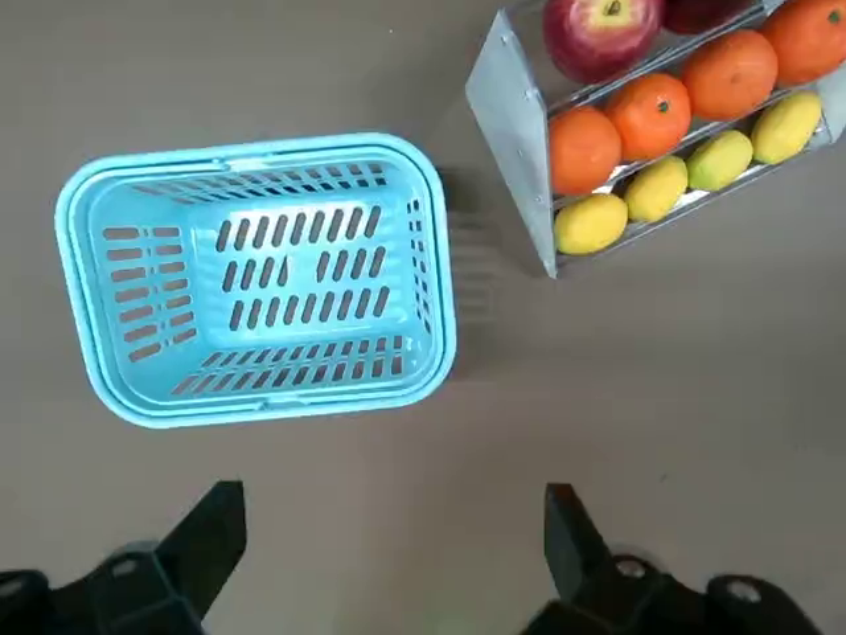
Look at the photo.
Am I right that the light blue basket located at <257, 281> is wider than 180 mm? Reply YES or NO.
YES

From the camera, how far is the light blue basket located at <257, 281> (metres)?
0.609 m

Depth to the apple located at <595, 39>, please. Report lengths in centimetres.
33.7 cm

